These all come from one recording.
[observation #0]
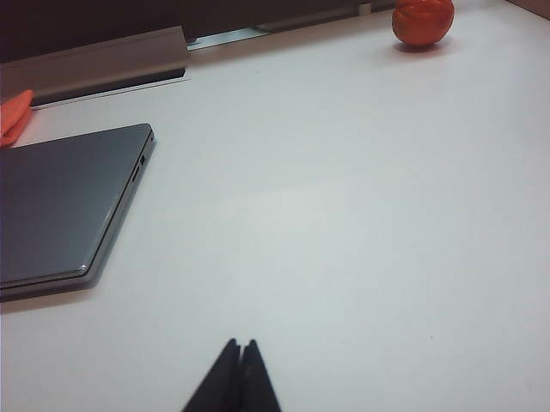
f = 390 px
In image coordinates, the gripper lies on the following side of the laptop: right.
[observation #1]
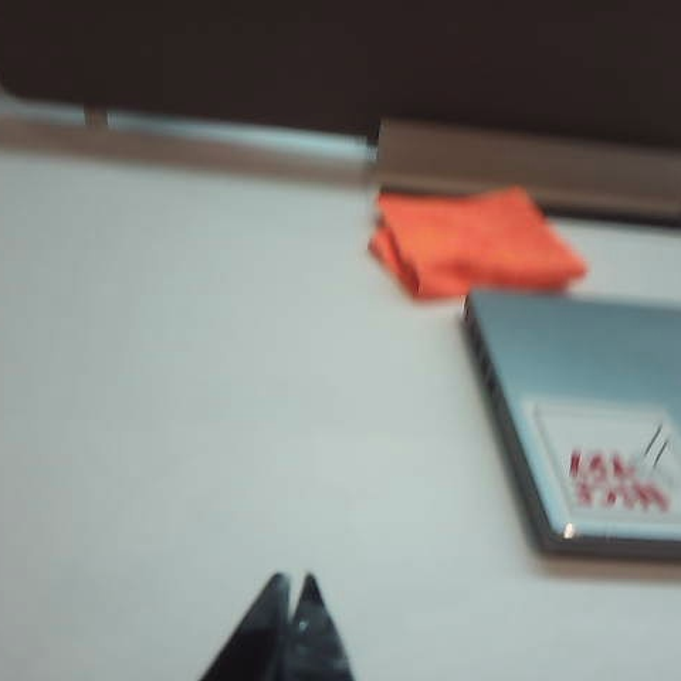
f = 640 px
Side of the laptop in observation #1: right.
